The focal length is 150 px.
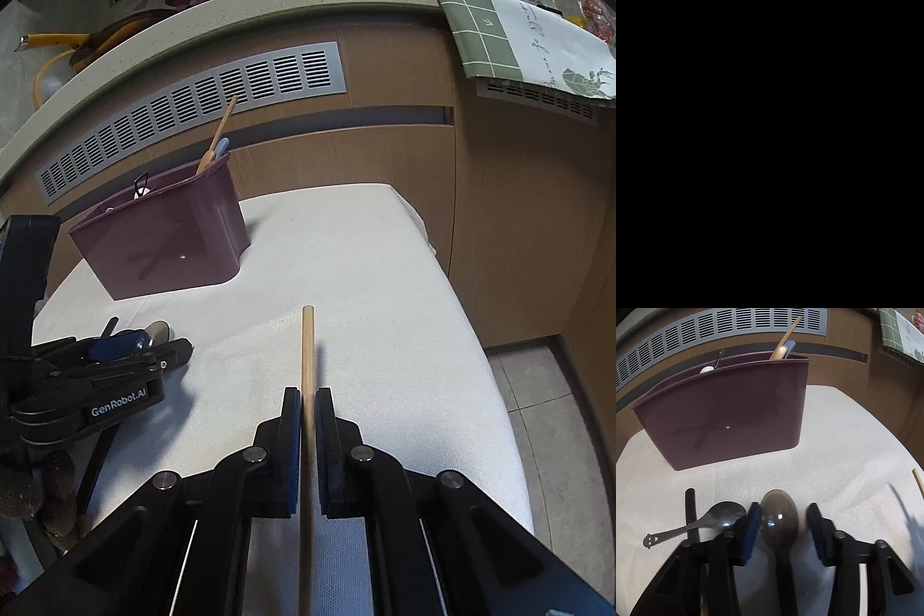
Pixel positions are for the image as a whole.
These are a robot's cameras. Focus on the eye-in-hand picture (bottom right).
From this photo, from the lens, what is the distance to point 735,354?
24.4cm

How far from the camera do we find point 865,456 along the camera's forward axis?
16.2cm

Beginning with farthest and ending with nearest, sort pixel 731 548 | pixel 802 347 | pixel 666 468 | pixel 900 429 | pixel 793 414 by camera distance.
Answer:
pixel 900 429 > pixel 802 347 > pixel 666 468 > pixel 793 414 > pixel 731 548

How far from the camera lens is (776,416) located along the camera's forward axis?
0.460 feet

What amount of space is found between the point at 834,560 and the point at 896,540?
0.10m

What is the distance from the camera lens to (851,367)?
0.959 ft

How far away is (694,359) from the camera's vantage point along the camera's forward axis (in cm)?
22.1

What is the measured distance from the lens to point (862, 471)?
14.7 cm

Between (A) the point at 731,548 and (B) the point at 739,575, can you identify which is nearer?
(A) the point at 731,548

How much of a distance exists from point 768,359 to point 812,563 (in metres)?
0.23

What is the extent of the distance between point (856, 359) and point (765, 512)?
0.44 m

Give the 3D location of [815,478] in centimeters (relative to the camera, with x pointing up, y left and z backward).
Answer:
(-1.7, -4.7, -14.7)

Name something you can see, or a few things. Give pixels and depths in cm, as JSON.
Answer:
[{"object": "translucent brown spoon", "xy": [779, 519], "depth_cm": 10.2}, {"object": "maroon utensil holder", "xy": [725, 414], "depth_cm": 12.8}, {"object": "metal spoon", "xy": [721, 519], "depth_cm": 11.6}, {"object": "wooden utensil", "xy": [780, 350], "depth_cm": 13.6}, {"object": "white cloth-covered table", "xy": [841, 454], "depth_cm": 16.6}, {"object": "black stick", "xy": [691, 512], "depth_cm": 13.0}]

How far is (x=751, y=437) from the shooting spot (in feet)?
0.51

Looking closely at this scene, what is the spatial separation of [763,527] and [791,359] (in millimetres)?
136

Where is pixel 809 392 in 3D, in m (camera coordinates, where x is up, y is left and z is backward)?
(0.157, -0.084, -0.292)

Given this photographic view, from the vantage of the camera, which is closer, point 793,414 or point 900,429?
point 793,414

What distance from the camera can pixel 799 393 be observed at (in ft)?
0.41
